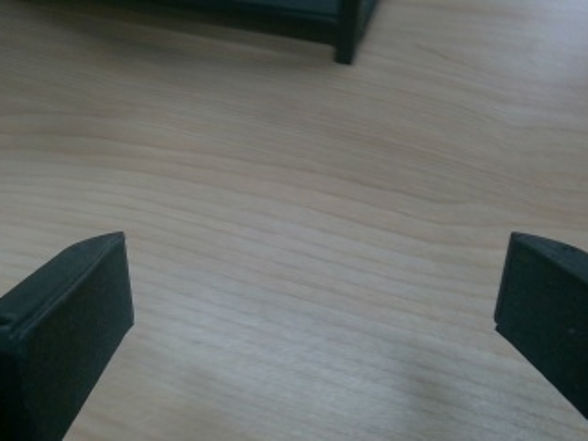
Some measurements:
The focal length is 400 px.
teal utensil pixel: teal utensil not visible
